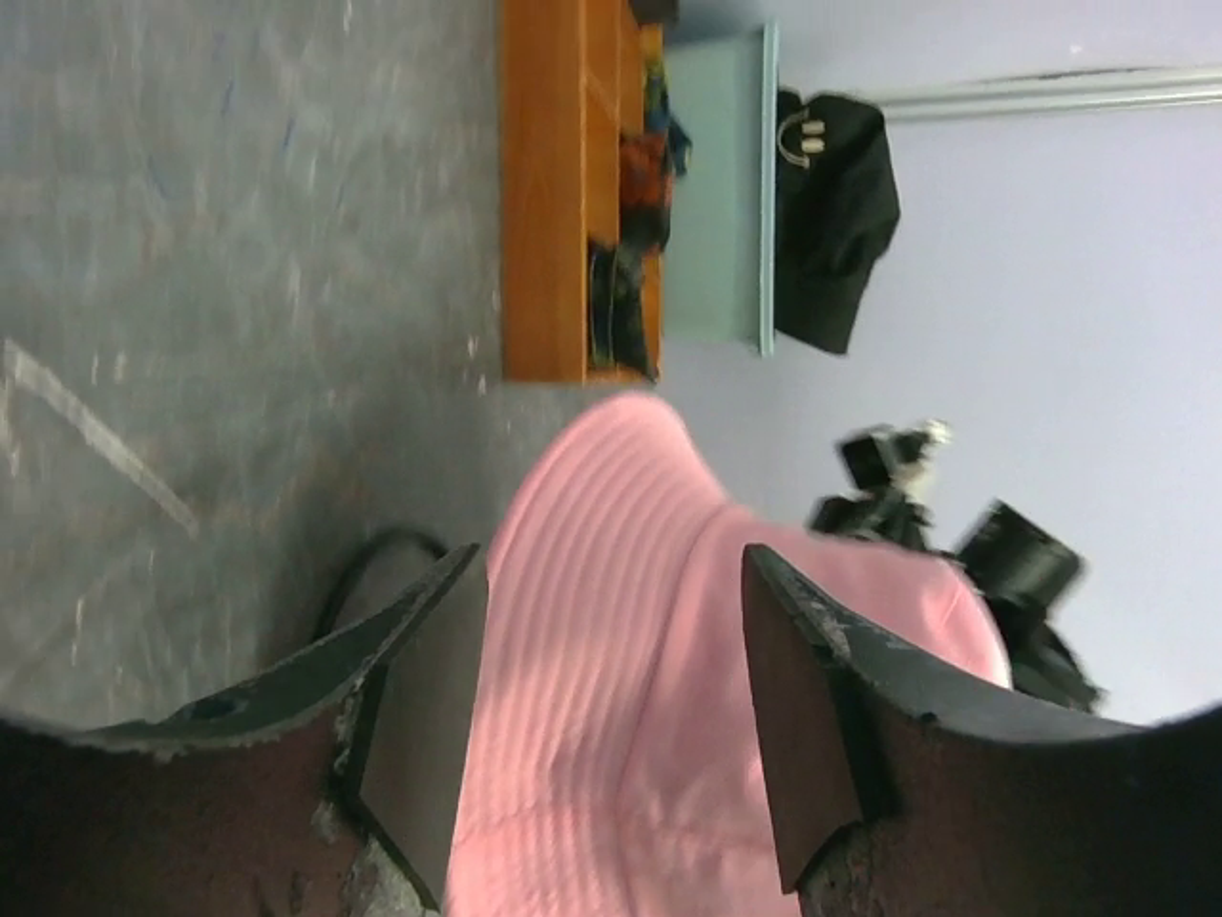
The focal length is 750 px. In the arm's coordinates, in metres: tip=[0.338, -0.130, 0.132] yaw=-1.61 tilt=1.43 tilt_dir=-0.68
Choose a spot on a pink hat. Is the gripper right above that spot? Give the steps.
Pink hat: pixel (613, 784)
Going straight down, the gripper lands at: (90, 544)
Error right in the picture ≈ 0.071 m
Error up in the picture ≈ -0.075 m
Picture right, in the arm's axes = (cos(yaw), sin(yaw)) = (cos(-1.61), sin(-1.61)) = (-0.039, -0.999)
Picture up, in the arm's axes = (-sin(yaw), cos(yaw)) = (0.999, -0.039)
Move = error right × picture right + error up × picture up = 0.071 × (-0.039, -0.999) + (-0.075) × (0.999, -0.039) = (-0.078, -0.068) m
Target = tip + move = (0.338, -0.130) + (-0.078, -0.068) = (0.260, -0.198) m
Length of the move = √((-0.078)² + (-0.068)²) = 0.103 m
Lined up (within 0.02 m)? 0.103 ≥ 0.02, so no
